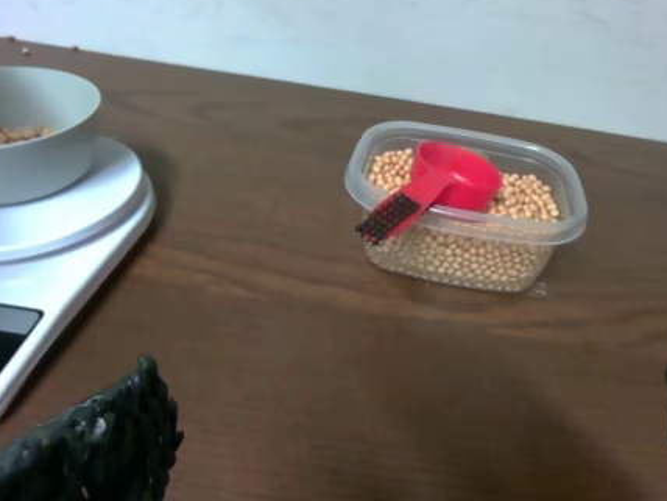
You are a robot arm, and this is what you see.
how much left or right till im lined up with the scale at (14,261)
Left 0.227 meters.
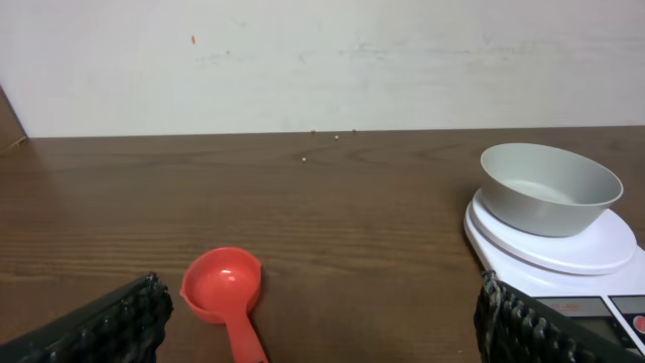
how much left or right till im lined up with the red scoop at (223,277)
Left 0.092 meters.
